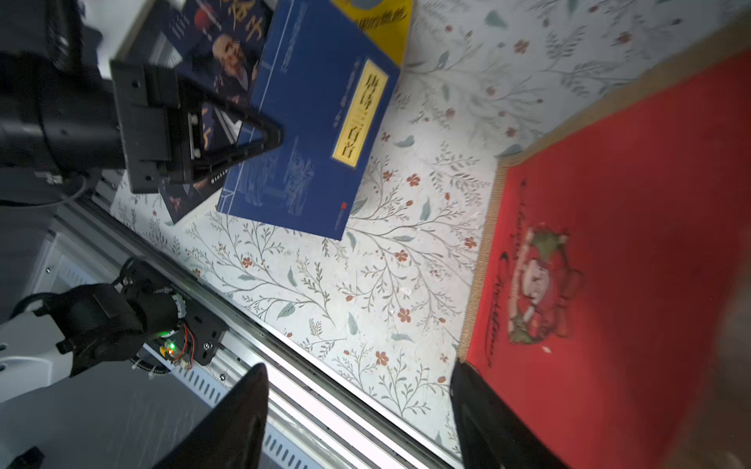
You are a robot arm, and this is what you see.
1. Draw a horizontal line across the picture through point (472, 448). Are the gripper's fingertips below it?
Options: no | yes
no
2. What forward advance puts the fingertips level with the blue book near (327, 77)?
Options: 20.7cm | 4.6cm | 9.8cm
20.7cm
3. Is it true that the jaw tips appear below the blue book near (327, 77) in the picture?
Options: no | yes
yes
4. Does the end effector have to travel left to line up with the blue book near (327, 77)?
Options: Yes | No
Yes
